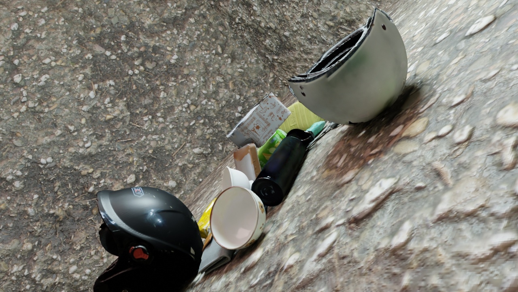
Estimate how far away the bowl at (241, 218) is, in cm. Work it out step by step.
Opposite edges: (237, 186), (237, 249)
Real size across the line of sight ≈ 11.7 cm
Apparent size = 249 - 186 = 63 px
Focal length ≈ 370 px
Depth = focal length × real size / apparent size = 370 × 11.7 / 63 = 68.7 cm
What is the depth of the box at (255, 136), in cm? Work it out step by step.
Opposite edges: (287, 108), (235, 168)
Real size across the line of sight ≈ 20.9 cm
Apparent size = √((287 - 235)² + (168 - 108)²) = 79 px
Depth = focal length × real size / apparent size = 370 × 20.9 / 79 = 97.9 cm
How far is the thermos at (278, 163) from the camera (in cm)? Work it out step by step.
Opposite edges: (310, 131), (263, 203)
Real size across the line of sight ≈ 19.1 cm
Apparent size = √((310 - 263)² + (203 - 131)²) = 86 px
Depth = focal length × real size / apparent size = 370 × 19.1 / 86 = 82.2 cm
